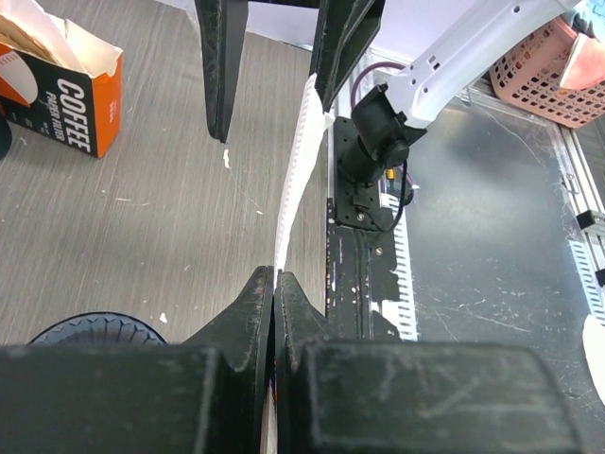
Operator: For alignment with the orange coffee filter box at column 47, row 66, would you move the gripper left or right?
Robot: Left.
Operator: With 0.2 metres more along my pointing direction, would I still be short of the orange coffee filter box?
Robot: Yes.
